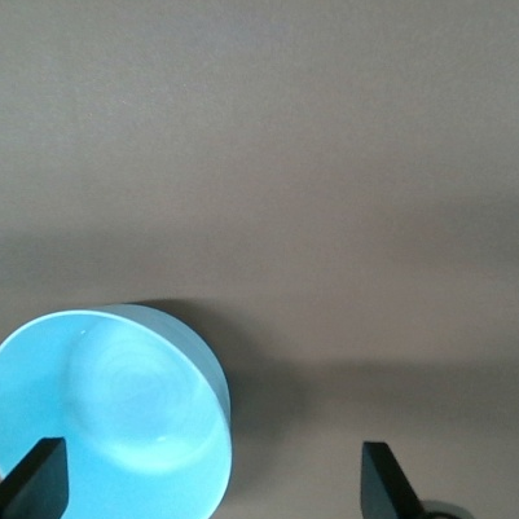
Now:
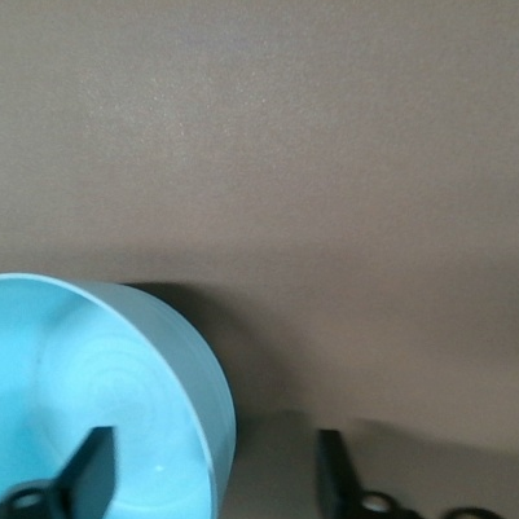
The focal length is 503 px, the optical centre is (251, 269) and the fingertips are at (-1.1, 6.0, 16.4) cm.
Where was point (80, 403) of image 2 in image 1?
[105, 394]
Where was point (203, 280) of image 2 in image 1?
[197, 296]
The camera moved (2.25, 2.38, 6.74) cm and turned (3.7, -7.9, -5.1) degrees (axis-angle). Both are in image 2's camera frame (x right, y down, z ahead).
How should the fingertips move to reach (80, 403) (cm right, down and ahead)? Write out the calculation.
Match in image 1: (105, 394)
Lens distortion: small
Without the rotation = (105, 394) rotated by (-3.7, 7.9, 5.1) degrees = (164, 414)
Parallax in x = 164 - 80 = 84 px
Pixels from centre = 164 - 251 = -87 px
Depth = (focal length * move right - pixels from centre * move ahead) / parallax = (503 * 2.25 - (-87) * 6.74) / 84 = (1131.75 - (-586.38)) / 84 = 1718.13 / 84 = 20.5 cm
Right of the camera = (x - centre x) * depth / focal length = (80 - 251) * 20.5 / 503 = -7.0 cm
Down from the camera = (y - centre y) * depth / focal length = (403 - 269) * 20.5 / 503 = 5.5 cm
Offset = (right, down, depth) - fingertips = (-7.0, 5.5, 20.5) - (-1.1, 6.0, 16.4) = (-5.9, -0.5, 4.1) cm
Would closing now pinch that exact spot? no
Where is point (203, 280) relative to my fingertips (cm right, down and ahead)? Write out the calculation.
Match in image 1: (197, 296)
Lens distortion: small
Without the rotation = (197, 296) rotated by (-3.7, 7.9, 5.1) degrees = (263, 327)
Parallax in x = 263 - 203 = 60 px
Pixels from centre = 263 - 251 = 12 px
Depth = (focal length * move right - pixels from centre * move ahead) / parallax = (503 * 2.25 - 12 * 6.74) / 60 = (1131.75 - 80.88) / 60 = 1050.87 / 60 = 17.5 cm
Right of the camera = (x - centre x) * depth / focal length = (203 - 251) * 17.5 / 503 = -1.7 cm
Down from the camera = (y - centre y) * depth / focal length = (280 - 269) * 17.5 / 503 = 0.4 cm
Offset = (right, down, depth) - fingertips = (-1.7, 0.4, 17.5) - (-1.1, 6.0, 16.4) = (-0.6, -5.6, 1.1) cm
Would closing now pinch that exact spot? no
